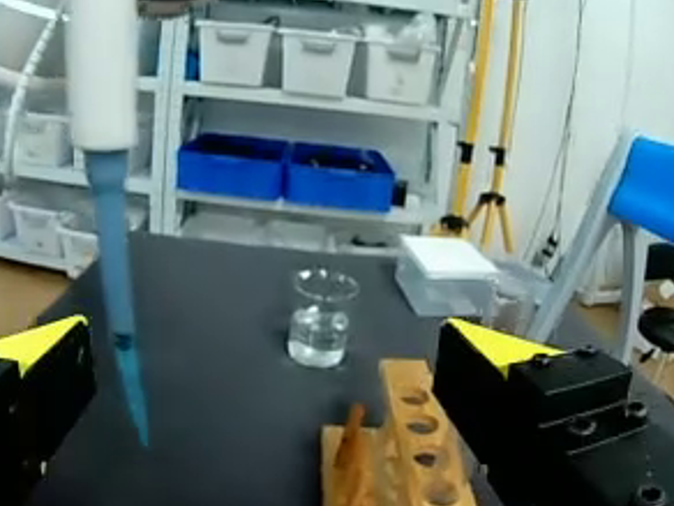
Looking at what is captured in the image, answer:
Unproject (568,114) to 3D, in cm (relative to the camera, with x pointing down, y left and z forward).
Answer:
(-68.7, -129.3, 238.0)

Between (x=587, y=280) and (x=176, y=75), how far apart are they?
254.1 centimetres

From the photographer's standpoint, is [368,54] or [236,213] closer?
[368,54]

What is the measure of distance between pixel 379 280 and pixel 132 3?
61.4 centimetres

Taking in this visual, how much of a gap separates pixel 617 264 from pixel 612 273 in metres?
0.063

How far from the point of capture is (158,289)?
589mm

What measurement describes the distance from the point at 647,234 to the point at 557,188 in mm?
2399

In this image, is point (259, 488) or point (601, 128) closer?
point (259, 488)

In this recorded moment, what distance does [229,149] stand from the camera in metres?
2.211

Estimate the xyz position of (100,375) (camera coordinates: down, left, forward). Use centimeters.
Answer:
(12.2, 21.2, 40.6)

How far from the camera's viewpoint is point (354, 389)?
1.518 feet

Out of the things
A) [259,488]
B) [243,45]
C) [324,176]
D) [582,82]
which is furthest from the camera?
[582,82]

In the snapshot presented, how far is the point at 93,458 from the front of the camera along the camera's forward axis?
0.311 m

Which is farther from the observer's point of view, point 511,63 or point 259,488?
point 511,63

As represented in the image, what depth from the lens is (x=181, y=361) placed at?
0.457 meters

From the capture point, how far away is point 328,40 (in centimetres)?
162.6

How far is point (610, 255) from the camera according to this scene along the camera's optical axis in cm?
268.8

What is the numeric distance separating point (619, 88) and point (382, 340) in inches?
105.06

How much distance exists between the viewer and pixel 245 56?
1669 mm

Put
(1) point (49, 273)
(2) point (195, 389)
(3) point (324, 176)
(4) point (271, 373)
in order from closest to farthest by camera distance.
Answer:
1. (2) point (195, 389)
2. (4) point (271, 373)
3. (3) point (324, 176)
4. (1) point (49, 273)

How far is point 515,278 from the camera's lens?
711 millimetres

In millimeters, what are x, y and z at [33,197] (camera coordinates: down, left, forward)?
(-213, 1440, 1995)

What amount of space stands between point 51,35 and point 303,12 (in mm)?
2017
